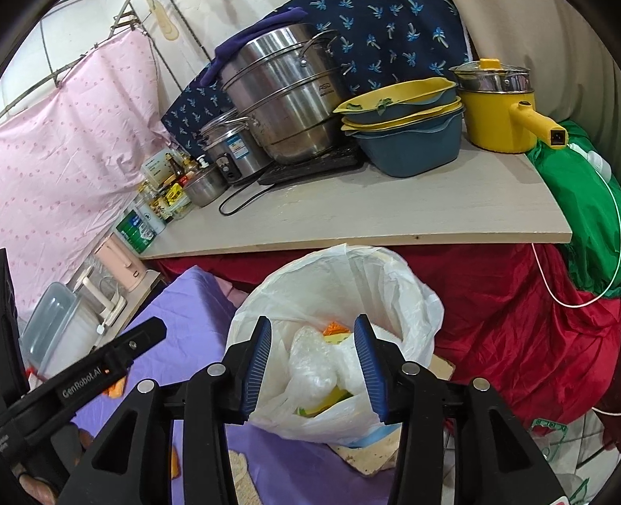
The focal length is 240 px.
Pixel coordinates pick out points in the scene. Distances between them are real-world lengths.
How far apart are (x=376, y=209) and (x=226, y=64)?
44.6cm

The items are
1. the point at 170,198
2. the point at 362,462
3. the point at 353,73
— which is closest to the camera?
the point at 362,462

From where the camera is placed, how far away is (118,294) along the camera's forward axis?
78.5 cm

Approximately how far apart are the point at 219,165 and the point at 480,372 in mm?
1020

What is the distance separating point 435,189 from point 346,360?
27.6 cm

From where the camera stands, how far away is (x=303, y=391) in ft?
0.728

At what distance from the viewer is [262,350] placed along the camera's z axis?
0.334ft

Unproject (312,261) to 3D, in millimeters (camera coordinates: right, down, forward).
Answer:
(3, 13, 362)

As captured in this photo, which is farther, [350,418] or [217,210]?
[217,210]

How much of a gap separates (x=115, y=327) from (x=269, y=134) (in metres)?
0.837

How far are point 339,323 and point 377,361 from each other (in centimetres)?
35.5

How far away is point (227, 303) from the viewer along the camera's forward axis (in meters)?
0.589

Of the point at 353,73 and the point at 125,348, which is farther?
the point at 353,73

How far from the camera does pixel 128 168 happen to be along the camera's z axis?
3.147 ft

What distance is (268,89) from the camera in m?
0.425

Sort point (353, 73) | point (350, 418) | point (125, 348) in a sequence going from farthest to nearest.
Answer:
point (353, 73), point (350, 418), point (125, 348)

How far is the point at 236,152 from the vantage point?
0.716 meters

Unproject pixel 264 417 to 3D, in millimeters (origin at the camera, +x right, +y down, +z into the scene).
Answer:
(-46, 159, 196)

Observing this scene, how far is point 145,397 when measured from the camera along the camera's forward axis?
0.183ft

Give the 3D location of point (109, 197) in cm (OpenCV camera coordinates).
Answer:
(-98.2, -28.3, 87.3)

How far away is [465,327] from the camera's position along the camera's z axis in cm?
51.0

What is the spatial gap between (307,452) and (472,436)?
0.301 metres

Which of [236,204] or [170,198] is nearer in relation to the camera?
[236,204]
